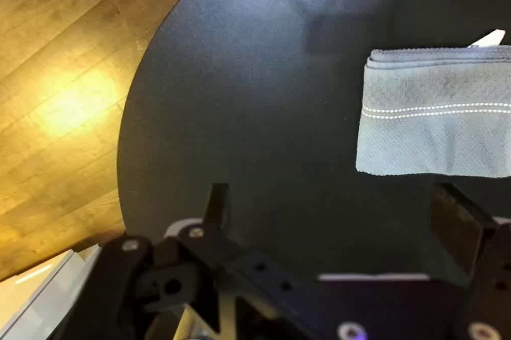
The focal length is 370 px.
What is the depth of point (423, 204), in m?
0.60
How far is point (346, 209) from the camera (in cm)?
62.4
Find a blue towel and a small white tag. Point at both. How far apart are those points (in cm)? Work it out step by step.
Blue towel: at (435, 127), depth ~ 50.0 cm
Small white tag: at (490, 37), depth ~ 46.9 cm
Gap across the image ~ 12.4 cm
Depth gap = 50.0 - 46.9 = 3.1 cm
Total distance = sqrt(gap across the image**2 + depth gap**2) = sqrt(12.4**2 + 3.1**2) = 12.8 cm
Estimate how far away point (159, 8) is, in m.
1.28
